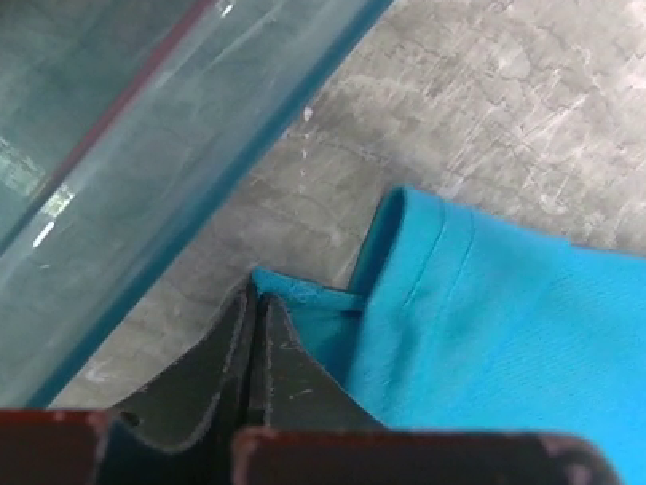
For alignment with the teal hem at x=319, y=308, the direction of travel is right.
